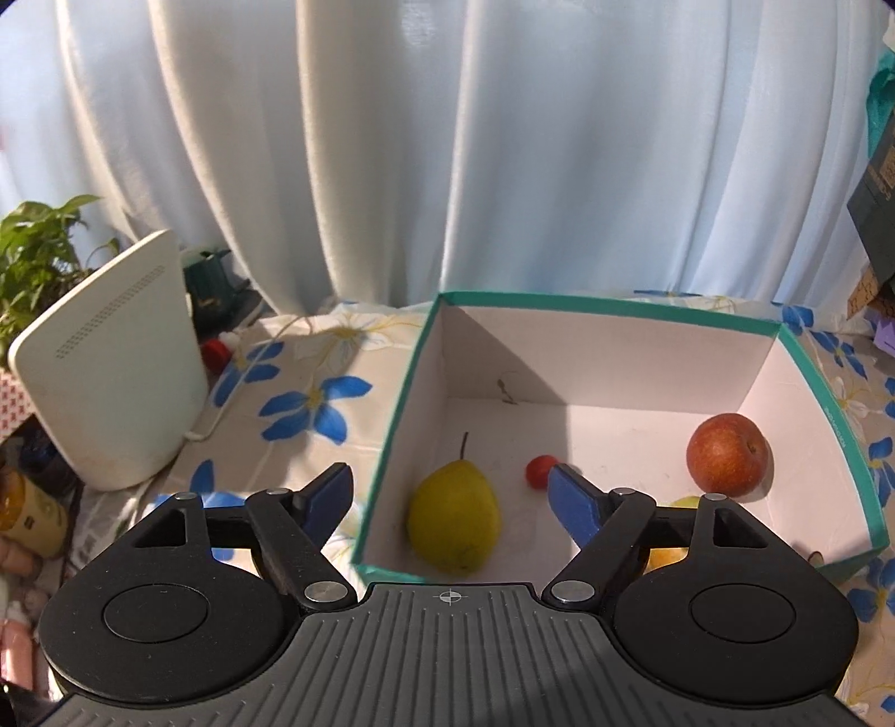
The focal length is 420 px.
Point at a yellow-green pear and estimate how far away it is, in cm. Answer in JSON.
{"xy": [453, 518], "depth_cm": 22.4}
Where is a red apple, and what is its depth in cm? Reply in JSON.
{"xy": [728, 454], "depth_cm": 24.0}
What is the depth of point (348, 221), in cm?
40.7
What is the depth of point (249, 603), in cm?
5.4
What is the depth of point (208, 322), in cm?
45.2
